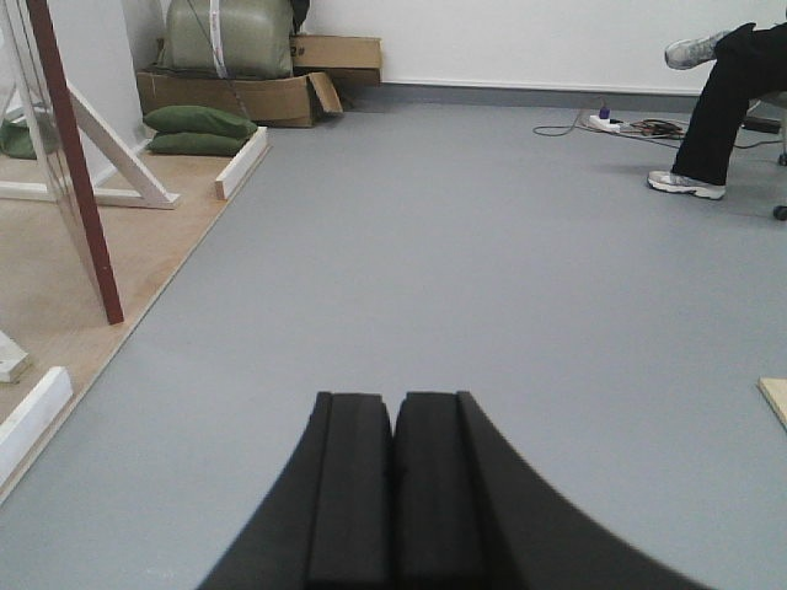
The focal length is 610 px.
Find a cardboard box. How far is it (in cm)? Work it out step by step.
Pixel: (351, 60)
Endpoints: (335, 82), (336, 36)
Apparent size = sqrt((336 - 335)**2 + (82 - 36)**2) = 46 px
Real size ~ 23.3 cm
Distance = focal length * real size / apparent size = 610 * 23.3 / 46 = 309.0 cm
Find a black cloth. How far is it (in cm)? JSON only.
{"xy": [750, 70], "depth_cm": 222.5}
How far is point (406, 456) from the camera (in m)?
0.12
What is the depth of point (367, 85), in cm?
334.9
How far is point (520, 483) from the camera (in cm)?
10.7
